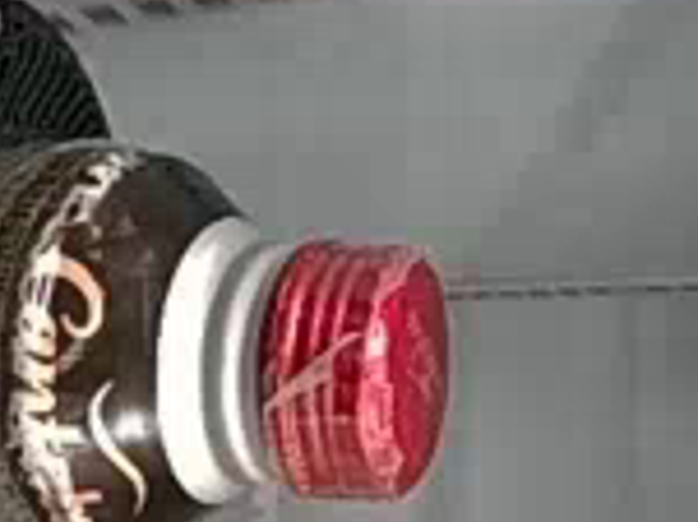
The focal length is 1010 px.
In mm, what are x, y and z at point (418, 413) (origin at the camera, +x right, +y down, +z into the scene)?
(11, 24, 153)

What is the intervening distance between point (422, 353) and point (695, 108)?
0.146 metres

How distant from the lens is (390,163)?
32.2 cm

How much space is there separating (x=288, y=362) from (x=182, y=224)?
28 millimetres

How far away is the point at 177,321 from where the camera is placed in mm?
151

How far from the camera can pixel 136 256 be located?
15.1 centimetres

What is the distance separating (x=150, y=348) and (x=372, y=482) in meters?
0.038

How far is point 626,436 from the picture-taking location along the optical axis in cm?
45.8

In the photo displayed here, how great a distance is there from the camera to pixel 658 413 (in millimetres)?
453

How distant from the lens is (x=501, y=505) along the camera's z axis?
0.477 meters

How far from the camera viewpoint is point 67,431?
14.5cm

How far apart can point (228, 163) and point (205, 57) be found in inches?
3.14

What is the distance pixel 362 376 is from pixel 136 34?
0.132 m

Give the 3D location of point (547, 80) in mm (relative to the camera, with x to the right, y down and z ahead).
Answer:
(51, -45, 254)

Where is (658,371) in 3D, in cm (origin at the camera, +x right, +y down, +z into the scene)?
(14.6, 5.2, 45.7)

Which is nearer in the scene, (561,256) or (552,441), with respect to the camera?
(561,256)

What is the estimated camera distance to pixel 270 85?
0.268m

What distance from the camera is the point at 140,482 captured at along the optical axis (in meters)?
0.152

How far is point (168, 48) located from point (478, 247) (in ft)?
0.634
